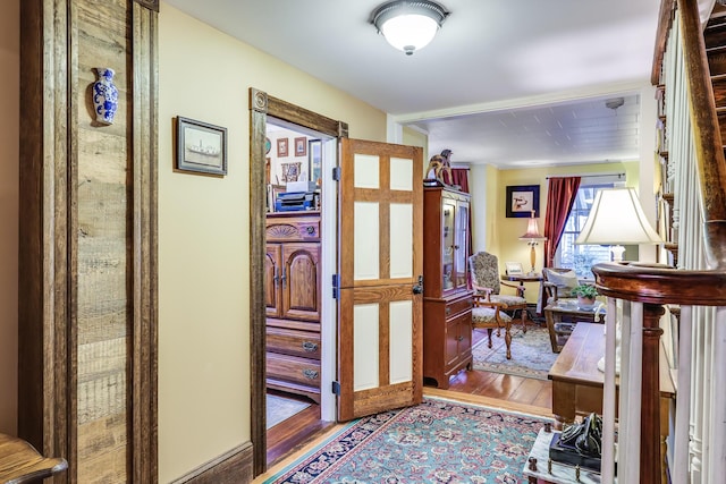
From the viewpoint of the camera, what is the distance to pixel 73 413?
5.54ft

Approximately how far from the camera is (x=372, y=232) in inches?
130

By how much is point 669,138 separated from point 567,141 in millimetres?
3500

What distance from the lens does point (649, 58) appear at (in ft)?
8.68

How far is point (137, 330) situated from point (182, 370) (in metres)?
0.34

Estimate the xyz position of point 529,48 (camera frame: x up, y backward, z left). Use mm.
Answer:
(1081, -2518, -926)

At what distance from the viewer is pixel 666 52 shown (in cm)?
231

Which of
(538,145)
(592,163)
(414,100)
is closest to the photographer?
(414,100)

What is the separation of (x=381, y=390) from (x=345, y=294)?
79cm

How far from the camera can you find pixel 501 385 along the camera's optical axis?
397 cm

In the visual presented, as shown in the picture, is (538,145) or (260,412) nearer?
(260,412)

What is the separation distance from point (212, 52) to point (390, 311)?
6.82 feet

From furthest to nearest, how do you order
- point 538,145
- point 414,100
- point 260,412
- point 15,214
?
point 538,145
point 414,100
point 260,412
point 15,214

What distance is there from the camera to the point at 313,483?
240 centimetres

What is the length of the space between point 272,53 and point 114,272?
1.53m

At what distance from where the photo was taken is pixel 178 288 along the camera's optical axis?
2.12 meters

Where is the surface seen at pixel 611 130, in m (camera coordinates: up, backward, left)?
(1.17, -4.75, -2.62)

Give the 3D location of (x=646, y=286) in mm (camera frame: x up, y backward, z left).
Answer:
(-76, -776, -486)

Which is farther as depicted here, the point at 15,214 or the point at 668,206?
the point at 668,206

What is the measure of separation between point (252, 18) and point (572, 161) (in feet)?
18.9

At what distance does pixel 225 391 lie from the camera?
93.3 inches

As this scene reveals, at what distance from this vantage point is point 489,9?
2072 mm

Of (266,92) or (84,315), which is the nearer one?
(84,315)
